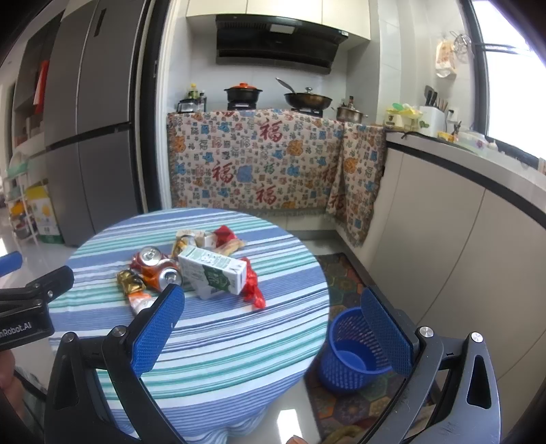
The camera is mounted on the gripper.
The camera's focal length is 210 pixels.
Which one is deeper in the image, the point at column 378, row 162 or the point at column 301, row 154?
The point at column 301, row 154 is more distant.
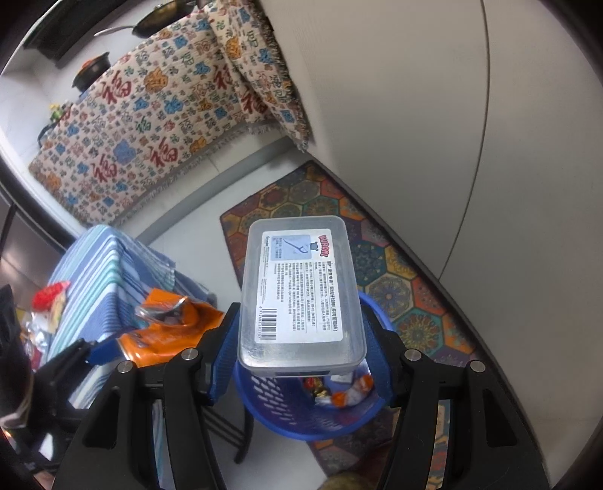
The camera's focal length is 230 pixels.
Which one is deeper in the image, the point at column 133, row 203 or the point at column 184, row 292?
The point at column 133, row 203 is more distant.
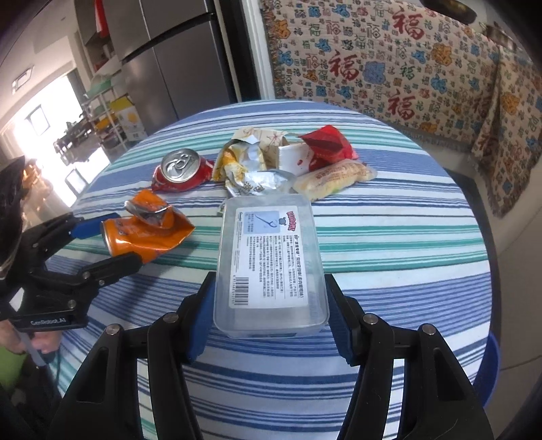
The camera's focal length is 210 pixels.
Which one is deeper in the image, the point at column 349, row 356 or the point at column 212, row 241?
The point at column 212, row 241 is more distant.
